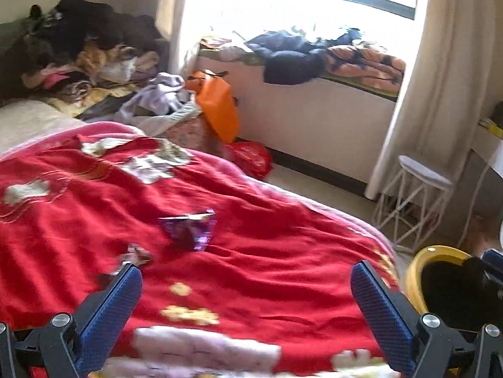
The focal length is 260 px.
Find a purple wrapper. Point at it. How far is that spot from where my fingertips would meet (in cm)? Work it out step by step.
Where the fingertips would meet: pixel (242, 264), depth: about 13.1 cm
Purple wrapper: pixel (190, 231), depth: about 30.7 cm
Forward = object depth - fingertip depth = 30.7 - 13.1 = 17.6 cm
Right of the fingertips: about -6.3 cm
Down from the fingertips: about 0.7 cm
Distance = sqrt(forward^2 + right^2 + down^2) = sqrt(17.6^2 + (-6.3)^2 + 0.7^2) = 18.7 cm
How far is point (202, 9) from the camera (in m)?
1.513
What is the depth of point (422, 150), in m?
1.165
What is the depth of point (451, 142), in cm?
104.3
